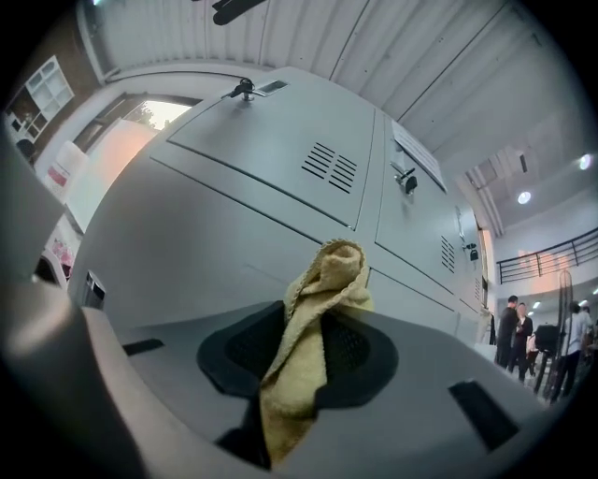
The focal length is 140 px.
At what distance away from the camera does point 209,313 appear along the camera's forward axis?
0.094 meters

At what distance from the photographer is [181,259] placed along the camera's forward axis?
99mm

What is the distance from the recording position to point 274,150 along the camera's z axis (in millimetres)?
154

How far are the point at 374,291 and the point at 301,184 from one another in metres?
0.142

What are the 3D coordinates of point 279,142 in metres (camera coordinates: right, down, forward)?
(-0.024, -0.117, 0.159)

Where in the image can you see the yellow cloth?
(320,282)

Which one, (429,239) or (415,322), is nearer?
(415,322)

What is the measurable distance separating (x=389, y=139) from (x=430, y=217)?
191 mm

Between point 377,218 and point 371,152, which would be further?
point 371,152

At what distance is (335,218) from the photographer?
5.87 inches

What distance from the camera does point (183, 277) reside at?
0.096m

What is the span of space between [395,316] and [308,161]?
0.217 metres

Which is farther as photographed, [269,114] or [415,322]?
[269,114]

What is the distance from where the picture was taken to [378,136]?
0.240 metres

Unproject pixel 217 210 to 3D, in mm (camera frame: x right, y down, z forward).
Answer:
(-75, -23, 118)

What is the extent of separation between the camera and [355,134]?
8.39 inches

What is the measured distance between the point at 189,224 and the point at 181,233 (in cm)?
1.0

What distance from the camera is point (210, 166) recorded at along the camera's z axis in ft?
0.417
